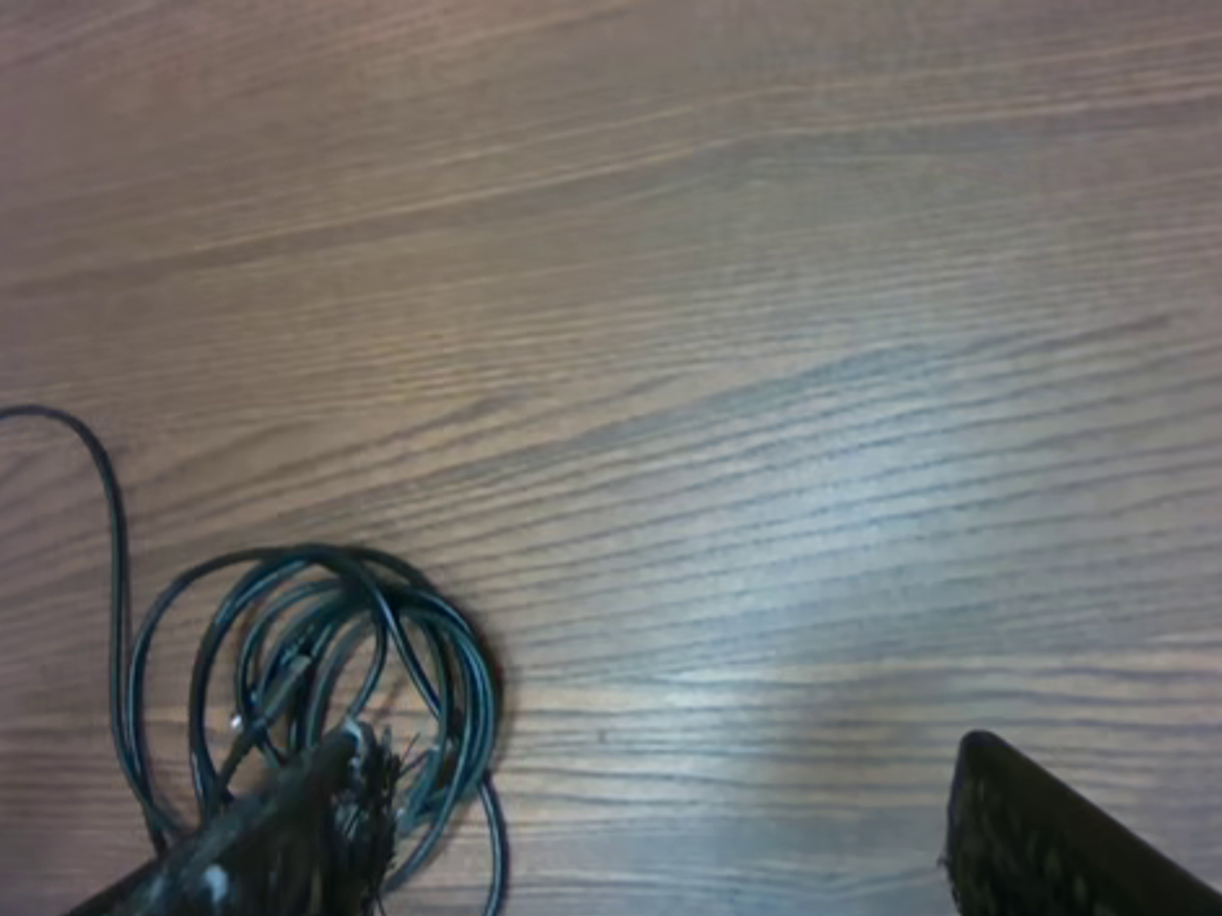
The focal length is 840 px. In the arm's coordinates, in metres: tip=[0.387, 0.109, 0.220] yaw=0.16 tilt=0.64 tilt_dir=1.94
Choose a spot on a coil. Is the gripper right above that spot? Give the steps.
Coil: pixel (307, 647)
Where the gripper would land: (775, 672)
Gap right in the picture ≈ -0.192 m
Gap up in the picture ≈ 0.006 m
Picture right, in the arm's axes = (cos(yaw), sin(yaw)) = (cos(0.16), sin(0.16)) = (0.987, 0.159)
Picture up, in the arm's axes = (-sin(yaw), cos(yaw)) = (-0.159, 0.987)
Move = gap right × picture right + gap up × picture up = -0.192 × (0.987, 0.159) + 0.006 × (-0.159, 0.987) = (-0.190, -0.025) m
Target = tip + move = (0.387, 0.109) + (-0.190, -0.025) = (0.197, 0.084) m
Distance to move = √((-0.190)² + (-0.025)²) = 0.192 m
Lined up (within 0.02 m)? 0.192 ≥ 0.02, so no
